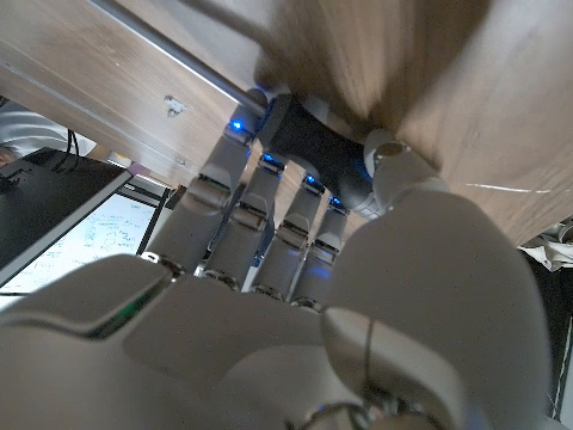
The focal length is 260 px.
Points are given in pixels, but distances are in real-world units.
Question: Based on this photo, what's the distance between pixel (x=30, y=244) and pixel (x=39, y=249)?
Answer: About 1.0 inches.

Question: What's the distance to pixel (x=53, y=201) from the camera position?
Answer: About 30.4 inches.

Question: Measure the straight-line distance from pixel (x=23, y=257) to pixel (x=24, y=234).
Answer: About 2.9 inches.

